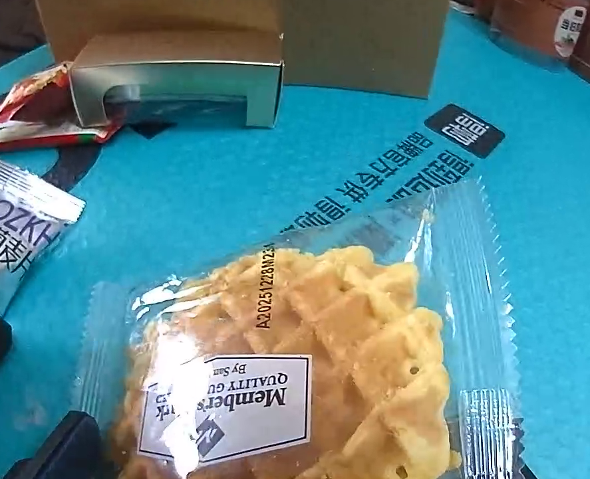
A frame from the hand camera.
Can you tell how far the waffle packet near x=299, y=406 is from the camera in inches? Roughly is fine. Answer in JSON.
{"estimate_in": 3}
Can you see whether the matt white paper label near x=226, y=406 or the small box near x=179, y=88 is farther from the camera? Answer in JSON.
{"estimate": "small box"}
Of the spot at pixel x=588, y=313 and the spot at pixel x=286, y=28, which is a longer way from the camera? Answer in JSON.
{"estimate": "spot at pixel x=286, y=28"}
